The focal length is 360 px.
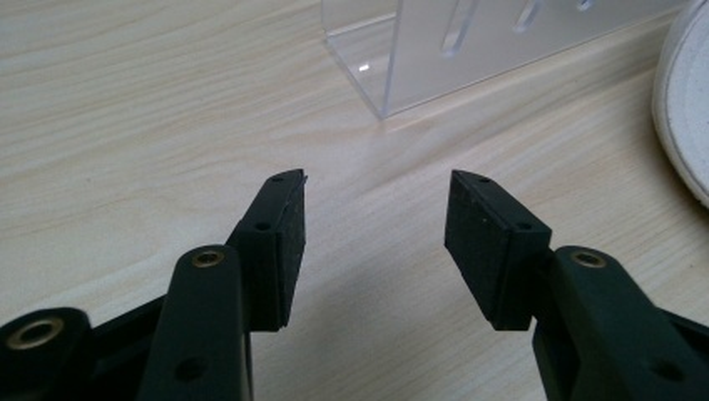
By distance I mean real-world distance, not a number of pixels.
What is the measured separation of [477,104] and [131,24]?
7.35 inches

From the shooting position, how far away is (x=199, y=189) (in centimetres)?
14.6

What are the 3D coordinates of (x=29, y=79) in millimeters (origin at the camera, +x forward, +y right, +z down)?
(171, -154, -58)

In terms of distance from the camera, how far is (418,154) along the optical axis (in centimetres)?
15.9

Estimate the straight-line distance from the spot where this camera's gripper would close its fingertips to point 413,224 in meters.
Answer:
0.034

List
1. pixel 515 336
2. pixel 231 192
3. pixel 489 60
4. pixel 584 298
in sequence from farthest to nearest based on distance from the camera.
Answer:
pixel 489 60 → pixel 231 192 → pixel 515 336 → pixel 584 298

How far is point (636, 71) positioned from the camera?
0.192 m

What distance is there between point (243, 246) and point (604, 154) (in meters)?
0.164

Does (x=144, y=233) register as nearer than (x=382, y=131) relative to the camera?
Yes

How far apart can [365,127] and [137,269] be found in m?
0.107

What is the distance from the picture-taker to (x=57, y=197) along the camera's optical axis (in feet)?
0.463

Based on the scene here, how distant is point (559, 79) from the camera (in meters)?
0.186

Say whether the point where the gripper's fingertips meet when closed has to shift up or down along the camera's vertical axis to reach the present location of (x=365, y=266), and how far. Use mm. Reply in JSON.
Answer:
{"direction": "down", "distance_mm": 22}

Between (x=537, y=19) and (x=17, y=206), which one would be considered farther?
(x=537, y=19)

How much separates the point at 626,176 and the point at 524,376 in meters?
0.102

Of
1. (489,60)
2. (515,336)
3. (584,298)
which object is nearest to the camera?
(584,298)

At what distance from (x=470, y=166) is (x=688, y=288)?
0.091m

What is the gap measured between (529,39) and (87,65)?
0.701 ft

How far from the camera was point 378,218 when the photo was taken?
14.3 centimetres

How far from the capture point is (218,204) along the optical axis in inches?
5.61

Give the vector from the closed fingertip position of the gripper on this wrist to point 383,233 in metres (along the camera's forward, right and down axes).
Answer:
(0.028, 0.001, 0.010)

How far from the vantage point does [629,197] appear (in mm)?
152

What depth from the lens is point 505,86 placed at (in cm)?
18.1

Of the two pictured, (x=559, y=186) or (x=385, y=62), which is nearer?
(x=559, y=186)

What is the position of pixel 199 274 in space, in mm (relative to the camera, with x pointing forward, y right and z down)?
(68, -29, 14)

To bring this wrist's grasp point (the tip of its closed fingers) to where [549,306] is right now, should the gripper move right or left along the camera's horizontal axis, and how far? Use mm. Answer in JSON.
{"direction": "right", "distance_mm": 29}

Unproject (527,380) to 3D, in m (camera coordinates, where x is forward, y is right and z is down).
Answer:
(0.116, 0.056, 0.058)
